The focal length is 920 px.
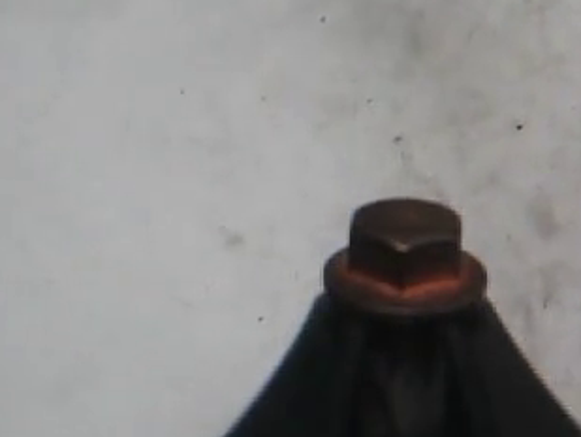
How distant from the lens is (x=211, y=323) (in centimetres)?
38.3

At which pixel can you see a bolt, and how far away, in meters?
(407, 255), 0.106 meters

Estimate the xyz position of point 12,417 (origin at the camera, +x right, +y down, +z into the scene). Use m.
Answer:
(-0.103, 0.073, 0.377)

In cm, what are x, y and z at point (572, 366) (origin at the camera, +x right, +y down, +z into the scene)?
(11.8, 6.2, 38.5)

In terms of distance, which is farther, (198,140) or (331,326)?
(198,140)

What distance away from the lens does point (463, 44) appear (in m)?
0.40

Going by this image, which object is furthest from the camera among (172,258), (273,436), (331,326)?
(172,258)

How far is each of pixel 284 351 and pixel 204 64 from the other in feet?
0.41

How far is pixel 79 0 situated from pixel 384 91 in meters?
0.13

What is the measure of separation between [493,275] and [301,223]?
84 mm

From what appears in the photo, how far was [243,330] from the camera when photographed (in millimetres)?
383

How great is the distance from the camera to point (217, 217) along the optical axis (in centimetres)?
38.8

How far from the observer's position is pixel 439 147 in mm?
394

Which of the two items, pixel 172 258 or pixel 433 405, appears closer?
pixel 433 405

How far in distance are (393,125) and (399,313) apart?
0.968 ft

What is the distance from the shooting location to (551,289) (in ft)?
1.28

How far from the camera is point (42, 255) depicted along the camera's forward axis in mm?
384

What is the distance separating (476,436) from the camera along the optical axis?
8.7 centimetres
